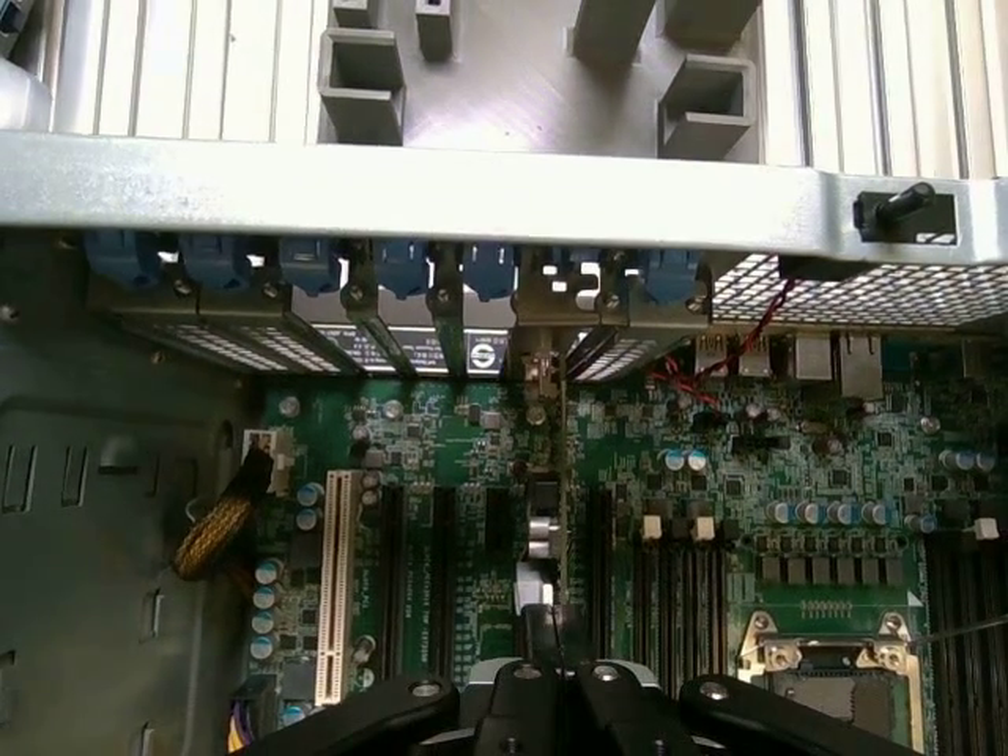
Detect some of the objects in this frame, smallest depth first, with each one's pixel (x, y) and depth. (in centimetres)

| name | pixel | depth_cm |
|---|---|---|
| blue plastic latch | [131, 259] | 13.3 |
| blue plastic latch | [214, 262] | 13.4 |
| blue plastic latch | [312, 265] | 13.5 |
| blue plastic latch | [400, 265] | 13.6 |
| blue plastic latch | [489, 268] | 13.8 |
| blue plastic latch | [668, 276] | 13.9 |
| black memory slot | [392, 570] | 24.3 |
| black memory slot | [599, 531] | 24.5 |
| black memory slot | [443, 552] | 24.7 |
| red wire | [673, 375] | 24.7 |
| blue silver capacitor | [674, 460] | 24.7 |
| black memory slot | [668, 558] | 24.8 |
| blue silver capacitor | [777, 512] | 24.8 |
| black memory slot | [641, 555] | 24.8 |
| blue silver capacitor | [808, 514] | 24.9 |
| green motherboard | [808, 512] | 24.9 |
| blue silver capacitor | [841, 514] | 24.9 |
| black expansion slot | [967, 583] | 25.3 |

